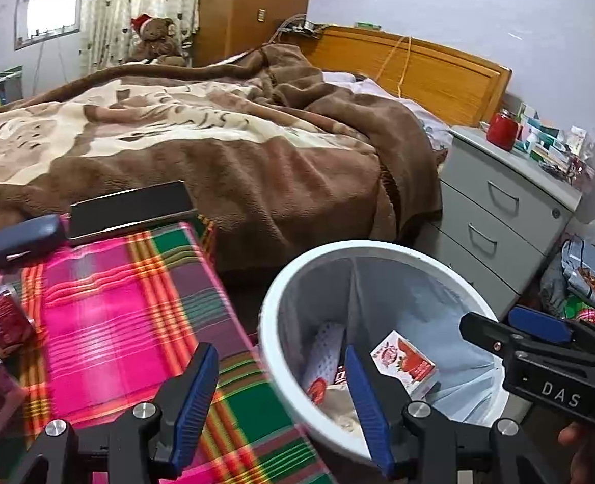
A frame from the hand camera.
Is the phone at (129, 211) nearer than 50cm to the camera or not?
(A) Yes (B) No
A
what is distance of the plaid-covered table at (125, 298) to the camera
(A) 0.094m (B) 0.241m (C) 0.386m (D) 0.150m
B
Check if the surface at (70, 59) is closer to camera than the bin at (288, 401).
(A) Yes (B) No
B
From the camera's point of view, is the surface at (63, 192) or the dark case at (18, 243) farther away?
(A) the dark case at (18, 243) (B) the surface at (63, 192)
B
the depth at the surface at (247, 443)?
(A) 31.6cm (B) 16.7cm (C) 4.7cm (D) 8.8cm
B
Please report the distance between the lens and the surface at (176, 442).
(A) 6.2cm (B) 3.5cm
A
